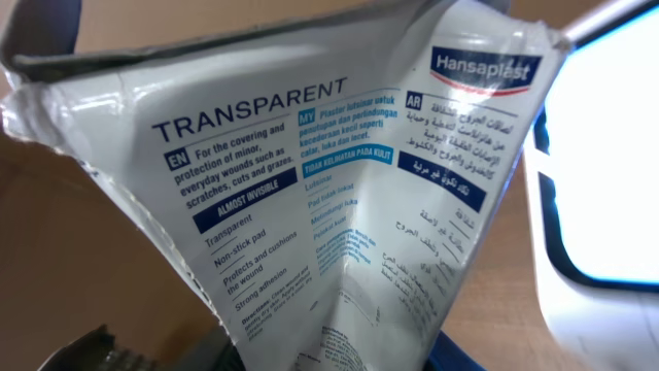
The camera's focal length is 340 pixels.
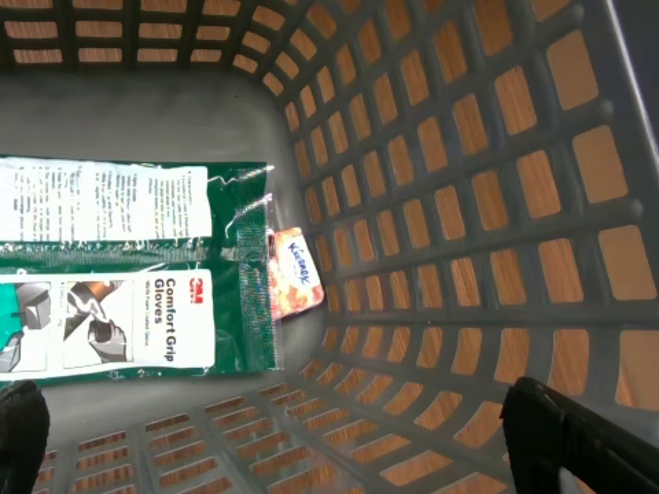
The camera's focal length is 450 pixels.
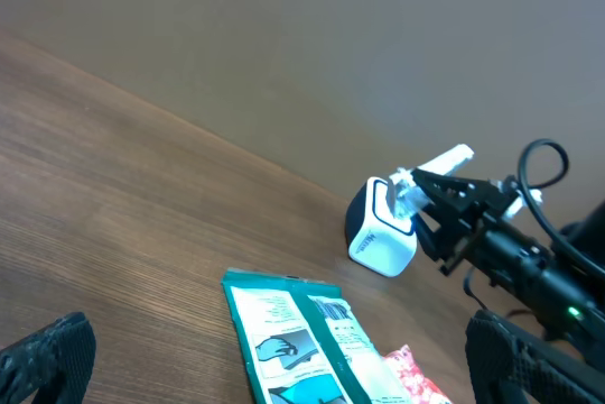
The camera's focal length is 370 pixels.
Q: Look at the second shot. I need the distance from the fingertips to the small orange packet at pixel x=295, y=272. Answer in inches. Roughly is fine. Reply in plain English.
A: That's about 8 inches.
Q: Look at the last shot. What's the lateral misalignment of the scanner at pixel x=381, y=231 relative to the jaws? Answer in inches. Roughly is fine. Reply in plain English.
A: Best guess: 5 inches right.
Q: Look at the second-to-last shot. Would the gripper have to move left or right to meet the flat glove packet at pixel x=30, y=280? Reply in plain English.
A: I'm going with left.
